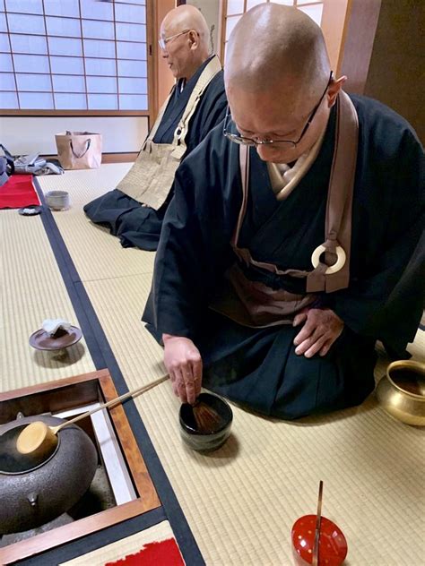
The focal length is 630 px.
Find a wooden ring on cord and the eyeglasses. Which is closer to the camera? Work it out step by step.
Wooden ring on cord: at (332, 267), depth ≈ 105.1 cm
Eyeglasses: at (273, 141), depth ≈ 93.0 cm
Depths: 93.0 < 105.1
Closer: eyeglasses
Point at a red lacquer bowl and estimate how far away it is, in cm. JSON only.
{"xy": [325, 542], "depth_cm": 83.6}
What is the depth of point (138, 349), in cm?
127.5
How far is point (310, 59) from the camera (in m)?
0.883
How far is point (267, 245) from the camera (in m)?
1.082
